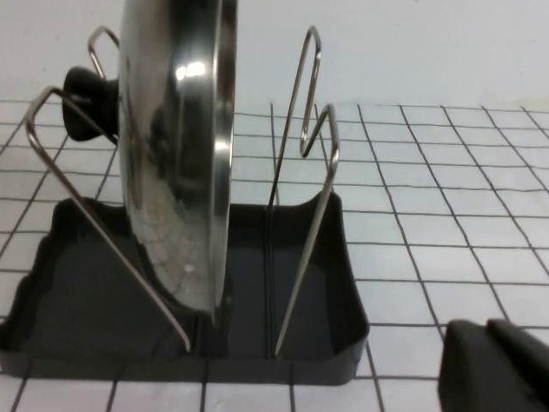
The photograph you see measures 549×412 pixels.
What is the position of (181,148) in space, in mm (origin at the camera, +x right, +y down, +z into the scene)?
(-35, -22, 198)

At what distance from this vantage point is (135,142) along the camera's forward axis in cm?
20.6

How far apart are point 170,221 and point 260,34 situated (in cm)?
35.0

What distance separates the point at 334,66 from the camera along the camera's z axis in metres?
0.556

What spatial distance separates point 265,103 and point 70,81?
33.5 cm

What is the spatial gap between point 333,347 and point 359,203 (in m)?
0.163

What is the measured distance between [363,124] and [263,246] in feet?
0.779

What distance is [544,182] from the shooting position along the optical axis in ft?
1.712

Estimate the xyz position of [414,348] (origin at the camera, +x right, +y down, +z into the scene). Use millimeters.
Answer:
(91, 92, 341)

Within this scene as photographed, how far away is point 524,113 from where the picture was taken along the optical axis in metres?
0.634

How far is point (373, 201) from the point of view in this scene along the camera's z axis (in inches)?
18.47

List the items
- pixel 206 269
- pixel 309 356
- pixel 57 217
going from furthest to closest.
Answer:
1. pixel 57 217
2. pixel 309 356
3. pixel 206 269

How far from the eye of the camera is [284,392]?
30.5 centimetres

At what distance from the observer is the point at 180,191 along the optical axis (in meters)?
0.208

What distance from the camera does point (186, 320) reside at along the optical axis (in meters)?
0.339

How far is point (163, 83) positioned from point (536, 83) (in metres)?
0.536

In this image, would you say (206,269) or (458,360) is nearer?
(458,360)

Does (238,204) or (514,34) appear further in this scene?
(514,34)

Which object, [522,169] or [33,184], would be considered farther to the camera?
[522,169]

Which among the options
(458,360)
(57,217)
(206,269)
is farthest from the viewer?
(57,217)

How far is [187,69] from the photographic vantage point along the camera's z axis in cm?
18.8

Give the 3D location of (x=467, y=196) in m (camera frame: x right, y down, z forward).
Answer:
(0.178, -0.009, 0.491)

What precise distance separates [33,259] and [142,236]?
0.179 meters
